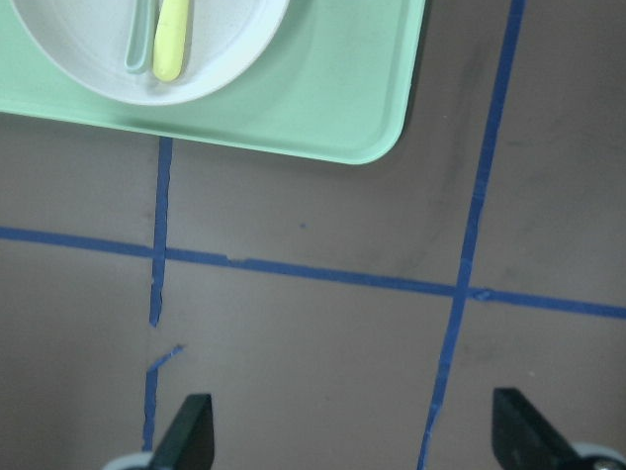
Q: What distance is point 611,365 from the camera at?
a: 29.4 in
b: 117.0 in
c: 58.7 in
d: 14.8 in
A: d: 14.8 in
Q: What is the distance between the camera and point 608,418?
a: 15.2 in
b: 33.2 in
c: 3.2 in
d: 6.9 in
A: a: 15.2 in
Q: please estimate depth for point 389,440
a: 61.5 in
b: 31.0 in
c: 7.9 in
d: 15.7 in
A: d: 15.7 in
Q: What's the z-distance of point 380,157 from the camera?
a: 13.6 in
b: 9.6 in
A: a: 13.6 in
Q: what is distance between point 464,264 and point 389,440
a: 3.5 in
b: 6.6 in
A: b: 6.6 in
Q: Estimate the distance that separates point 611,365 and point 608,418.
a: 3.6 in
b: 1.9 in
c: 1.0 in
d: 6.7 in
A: b: 1.9 in
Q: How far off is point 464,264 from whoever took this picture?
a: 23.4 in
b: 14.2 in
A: b: 14.2 in
